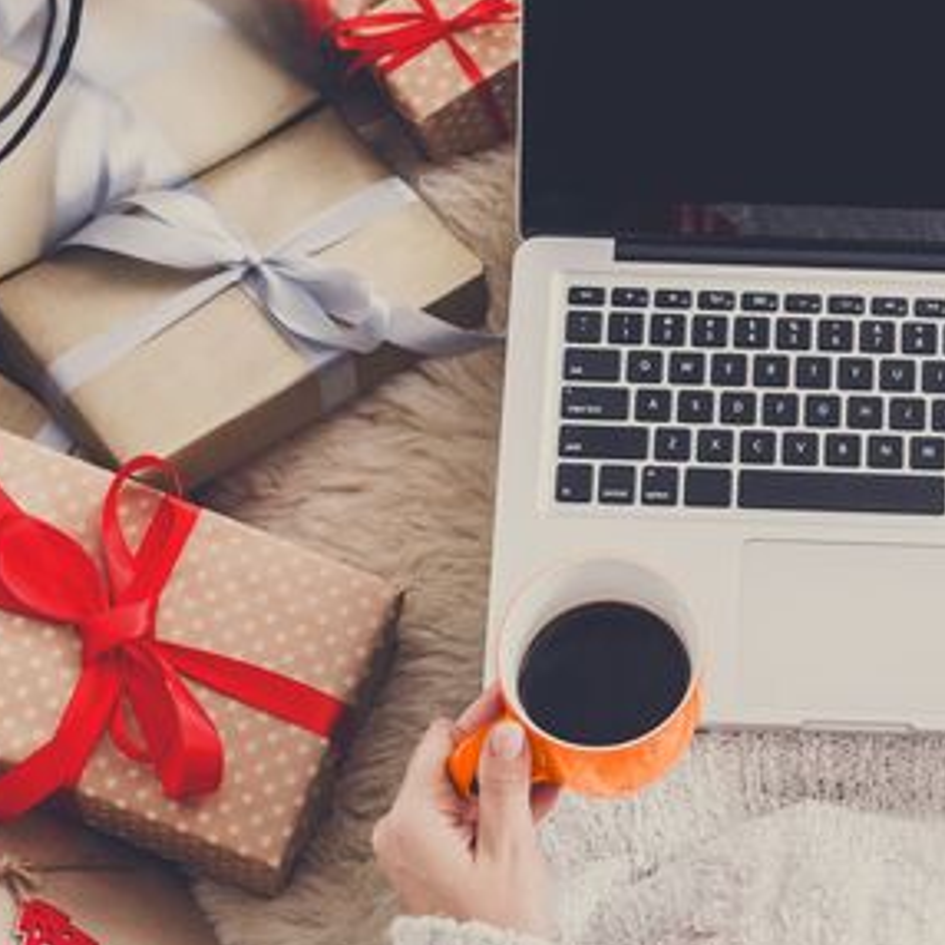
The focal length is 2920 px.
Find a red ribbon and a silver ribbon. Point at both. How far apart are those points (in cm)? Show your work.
Red ribbon: pixel (110, 645), depth ≈ 129.1 cm
Silver ribbon: pixel (265, 279), depth ≈ 136.4 cm
Offset across the image ≈ 17.3 cm
Depth offset = 136.4 - 129.1 = 7.3 cm
Straight-line distance = √(offset across the image² + depth offset²) = √(17.3² + 7.3²) = 18.8 cm
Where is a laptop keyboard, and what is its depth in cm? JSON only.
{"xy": [834, 398], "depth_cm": 131.1}
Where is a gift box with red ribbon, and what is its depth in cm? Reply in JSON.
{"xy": [123, 662], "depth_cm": 129.9}
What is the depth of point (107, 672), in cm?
129.7
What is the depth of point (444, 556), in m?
1.43
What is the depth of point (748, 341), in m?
1.31
